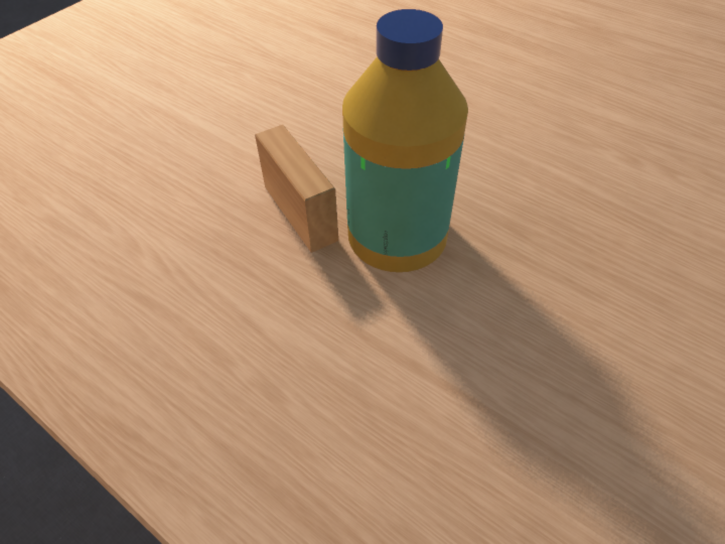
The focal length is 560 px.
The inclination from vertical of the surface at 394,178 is 0°.
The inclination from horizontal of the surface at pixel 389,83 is 55°.
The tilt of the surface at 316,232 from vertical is 0°.
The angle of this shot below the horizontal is 52°.
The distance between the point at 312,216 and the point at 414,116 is 4 in.
